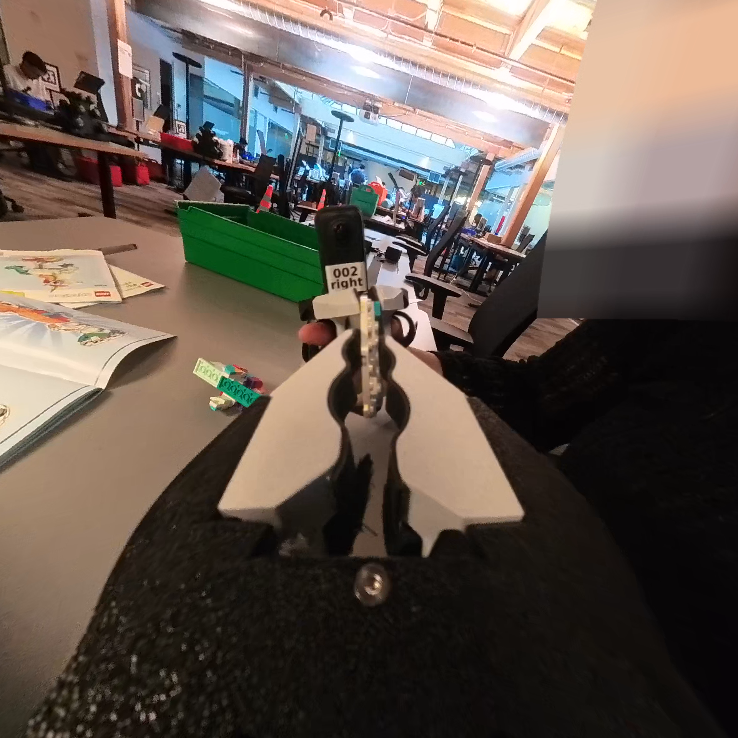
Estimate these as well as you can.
- Let me know the depth of the surface at 223,245.
- The surface at 223,245 sits about 0.54 metres away.
- The surface at 737,593 vs the surface at 381,482, which is nearer the lens?
- The closer one is the surface at 737,593.
- Tell me which of the surface at 407,90 and the surface at 52,90 is more distant from the lens.
- I think the surface at 407,90.
- Tell me the distance from the viewpoint to the surface at 359,10.
- Close to 4.25 metres.
- How far away does the surface at 143,156 sit from the point where this was shot?
- 2.82 metres, roughly.
